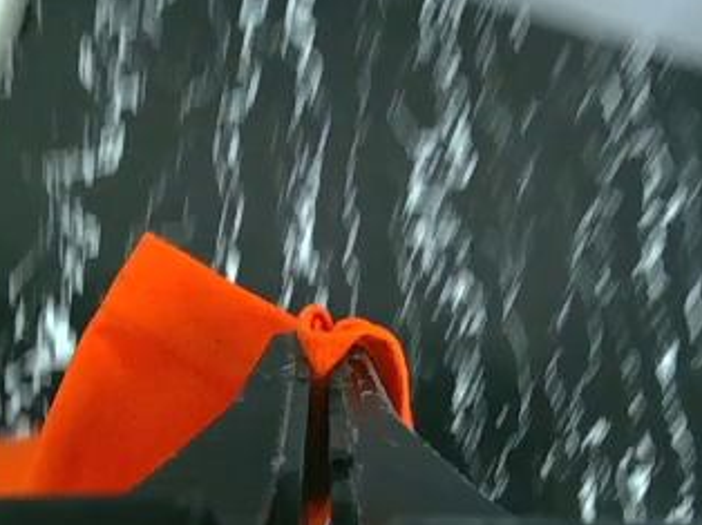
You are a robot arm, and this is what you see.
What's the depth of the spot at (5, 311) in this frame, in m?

0.562 m or so.

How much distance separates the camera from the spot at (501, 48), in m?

Close to 0.815 m.

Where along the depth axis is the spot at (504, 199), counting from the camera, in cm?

Somewhere near 74.1 cm.

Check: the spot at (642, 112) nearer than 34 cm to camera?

no

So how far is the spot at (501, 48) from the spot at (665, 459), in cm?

39.1 cm

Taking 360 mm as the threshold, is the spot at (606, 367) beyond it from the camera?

yes

